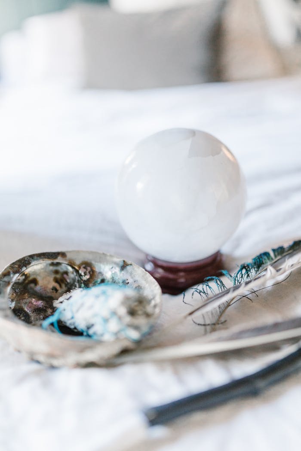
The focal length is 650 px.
distance between the dark wooden stand at <182, 272> and the spot at <139, 210>: 71 mm
the white glass sphere at <181, 195> depth: 483 mm
deeper object, the spot at <139, 210> vs the spot at <0, 304>: The spot at <139, 210>
dist the spot at <102, 234> to the white glass sphere at <181, 195>: 144 mm
the spot at <101, 198> / the spot at <0, 304> distance: 266 mm
distance from camera to the dark wooden stand at <182, 272>: 535 mm
the spot at <102, 234> depth from viewpoint: 607 mm
the spot at <101, 198> camera distance: 661 mm
